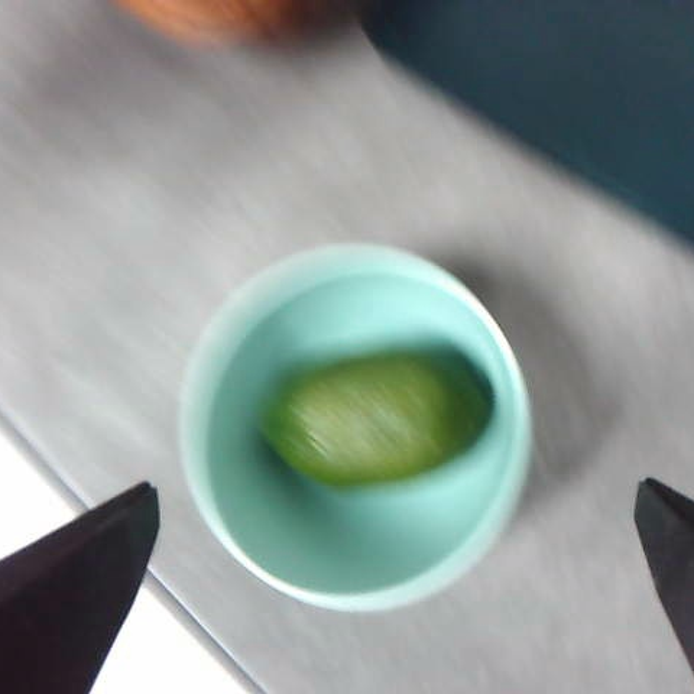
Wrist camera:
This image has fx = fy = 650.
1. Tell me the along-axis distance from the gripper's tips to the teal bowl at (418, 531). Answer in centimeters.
9.9 cm
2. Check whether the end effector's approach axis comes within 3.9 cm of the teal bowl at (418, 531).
nope
